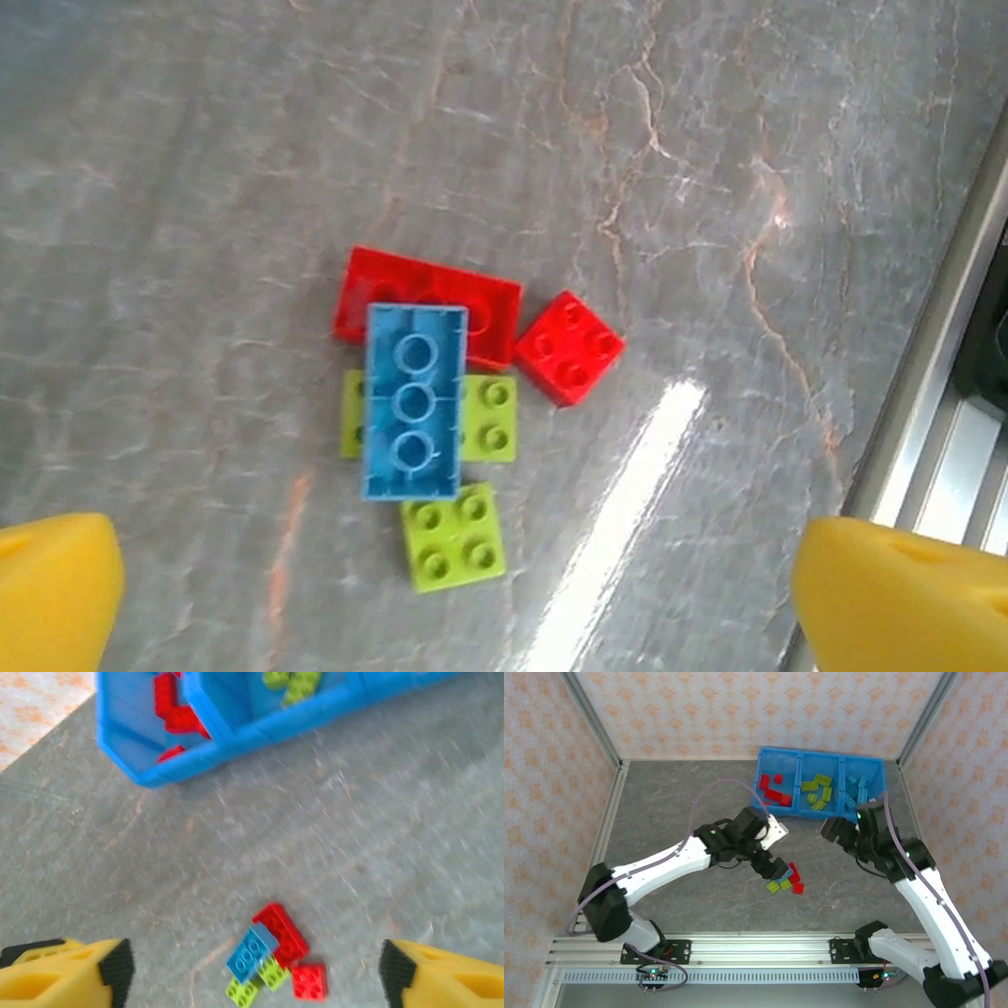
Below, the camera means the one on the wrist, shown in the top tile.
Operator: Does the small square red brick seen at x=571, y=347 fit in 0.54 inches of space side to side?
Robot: no
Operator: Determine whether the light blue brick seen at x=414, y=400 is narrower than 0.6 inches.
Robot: no
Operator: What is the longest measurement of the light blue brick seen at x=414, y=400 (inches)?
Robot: 2.5
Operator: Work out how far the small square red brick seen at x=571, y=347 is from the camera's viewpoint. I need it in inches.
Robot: 10.3
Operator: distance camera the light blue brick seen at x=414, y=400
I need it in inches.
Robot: 9.2
